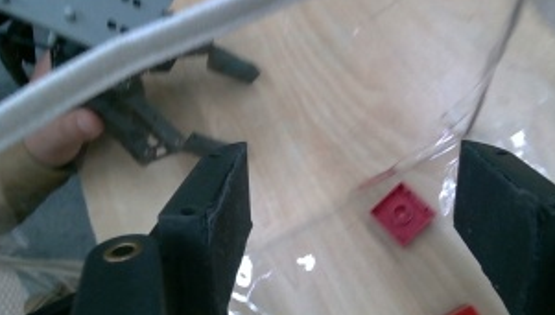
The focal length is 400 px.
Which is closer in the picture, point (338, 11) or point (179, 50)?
point (179, 50)

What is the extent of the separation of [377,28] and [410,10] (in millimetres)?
33

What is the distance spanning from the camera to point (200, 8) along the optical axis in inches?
3.91

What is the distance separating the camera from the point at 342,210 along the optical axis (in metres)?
0.28

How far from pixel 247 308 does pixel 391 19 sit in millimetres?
257

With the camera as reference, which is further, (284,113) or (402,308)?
(284,113)

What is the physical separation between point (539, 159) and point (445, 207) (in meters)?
0.07

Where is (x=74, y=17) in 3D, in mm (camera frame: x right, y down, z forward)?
(-106, -74, 219)

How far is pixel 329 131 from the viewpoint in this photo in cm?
31.0

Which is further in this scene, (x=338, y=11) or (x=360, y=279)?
(x=338, y=11)

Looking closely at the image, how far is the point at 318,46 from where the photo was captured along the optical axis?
345 mm

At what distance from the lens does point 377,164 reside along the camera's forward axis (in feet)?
0.95

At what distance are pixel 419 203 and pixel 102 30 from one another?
0.21m

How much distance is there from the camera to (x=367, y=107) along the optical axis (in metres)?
0.31

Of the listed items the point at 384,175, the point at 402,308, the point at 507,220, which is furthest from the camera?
the point at 384,175

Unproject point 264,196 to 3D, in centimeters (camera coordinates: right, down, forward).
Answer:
(-0.9, 2.9, 30.5)

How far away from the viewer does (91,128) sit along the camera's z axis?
0.901ft

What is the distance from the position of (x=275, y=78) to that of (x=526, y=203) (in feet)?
0.94

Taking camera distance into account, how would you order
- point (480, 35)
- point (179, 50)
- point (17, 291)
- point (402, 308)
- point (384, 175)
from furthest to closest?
point (480, 35) > point (384, 175) > point (402, 308) > point (17, 291) > point (179, 50)

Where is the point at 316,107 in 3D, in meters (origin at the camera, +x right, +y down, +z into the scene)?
(0.032, -0.040, 0.322)

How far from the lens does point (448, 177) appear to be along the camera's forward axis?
0.27m

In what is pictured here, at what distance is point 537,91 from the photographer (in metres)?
0.28

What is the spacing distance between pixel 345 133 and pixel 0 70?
1491 mm
